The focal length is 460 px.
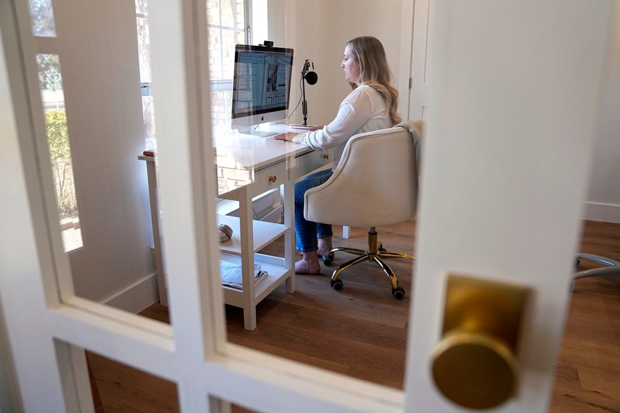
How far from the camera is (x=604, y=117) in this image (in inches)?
132

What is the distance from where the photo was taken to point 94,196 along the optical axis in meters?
1.89

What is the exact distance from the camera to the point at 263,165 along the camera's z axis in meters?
2.10

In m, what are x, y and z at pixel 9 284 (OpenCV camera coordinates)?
(-0.37, 0.10, 0.58)

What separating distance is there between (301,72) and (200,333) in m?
3.11

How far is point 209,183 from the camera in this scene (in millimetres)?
415

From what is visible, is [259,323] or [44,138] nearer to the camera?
[44,138]

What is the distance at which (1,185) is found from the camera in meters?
0.53

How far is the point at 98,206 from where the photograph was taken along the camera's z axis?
1.92 m

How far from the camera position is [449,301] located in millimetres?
307

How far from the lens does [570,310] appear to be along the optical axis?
227 centimetres

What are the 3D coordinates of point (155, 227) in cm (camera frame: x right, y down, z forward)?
(-70, 10, 211)

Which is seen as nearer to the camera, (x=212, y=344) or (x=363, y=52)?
(x=212, y=344)

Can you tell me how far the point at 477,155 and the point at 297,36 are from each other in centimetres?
334

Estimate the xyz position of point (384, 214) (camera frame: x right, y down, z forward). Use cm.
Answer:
(36, 4, 225)

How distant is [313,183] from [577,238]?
2.35 meters

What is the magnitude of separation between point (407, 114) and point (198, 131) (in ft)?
12.0

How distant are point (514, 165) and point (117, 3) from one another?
6.60 ft

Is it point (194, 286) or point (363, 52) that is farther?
point (363, 52)

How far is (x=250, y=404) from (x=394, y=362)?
60.4 inches

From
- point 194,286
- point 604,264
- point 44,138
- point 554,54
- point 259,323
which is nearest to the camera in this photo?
point 554,54

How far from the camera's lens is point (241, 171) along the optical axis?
202cm

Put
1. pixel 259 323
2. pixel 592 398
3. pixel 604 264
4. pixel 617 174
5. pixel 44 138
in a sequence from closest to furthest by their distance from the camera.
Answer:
pixel 44 138
pixel 592 398
pixel 259 323
pixel 604 264
pixel 617 174
